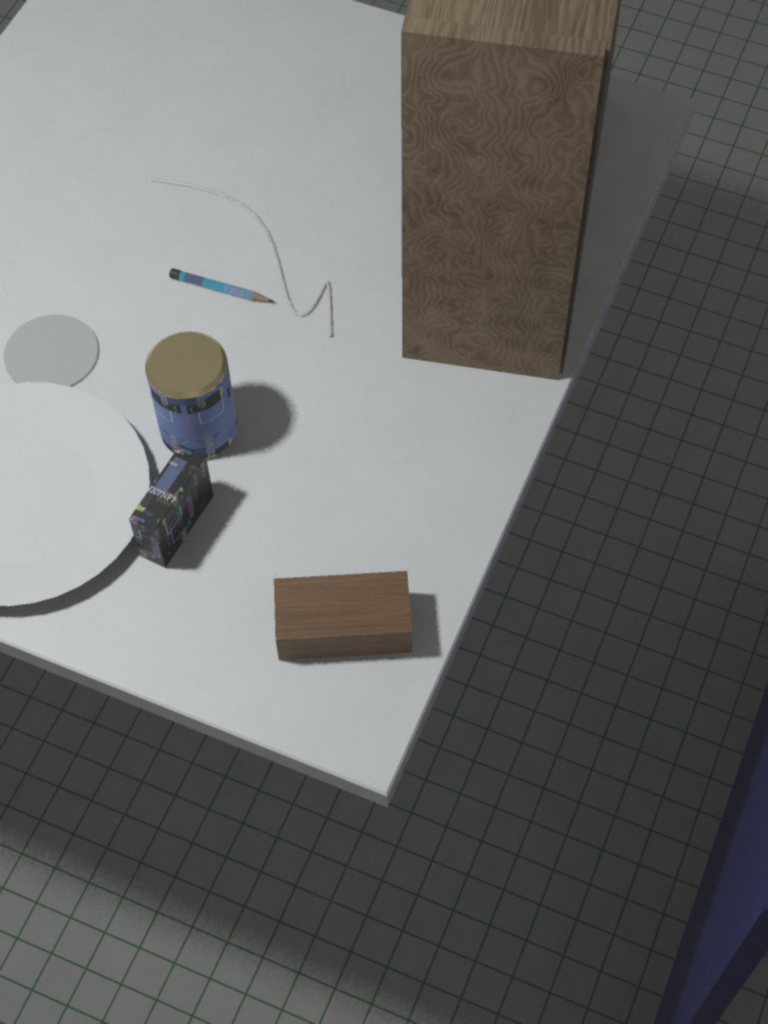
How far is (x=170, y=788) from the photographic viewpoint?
225.7 cm

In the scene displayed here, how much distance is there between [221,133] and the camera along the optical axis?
5.668 feet

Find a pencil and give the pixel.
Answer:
(217,285)

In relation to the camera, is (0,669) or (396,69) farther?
(0,669)

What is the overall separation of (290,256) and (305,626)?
0.443 meters

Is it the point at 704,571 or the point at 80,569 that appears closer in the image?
the point at 80,569

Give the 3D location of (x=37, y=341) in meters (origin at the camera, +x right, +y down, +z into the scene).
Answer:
(-0.341, -0.168, 1.586)

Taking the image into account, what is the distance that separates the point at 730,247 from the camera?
2736mm

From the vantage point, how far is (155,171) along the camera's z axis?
5.582 ft

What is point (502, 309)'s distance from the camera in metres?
1.481

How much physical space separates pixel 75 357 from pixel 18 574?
24.4cm

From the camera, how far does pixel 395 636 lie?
138.5cm

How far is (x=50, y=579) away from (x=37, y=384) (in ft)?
0.688

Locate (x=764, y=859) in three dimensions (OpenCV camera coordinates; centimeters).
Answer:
(31.4, 28.6, 132.9)

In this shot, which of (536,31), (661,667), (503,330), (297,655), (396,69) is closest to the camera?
(536,31)

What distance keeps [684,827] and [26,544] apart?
1.129 m

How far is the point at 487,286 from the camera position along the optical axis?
145.6 cm

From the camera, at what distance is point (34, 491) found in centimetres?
149.8
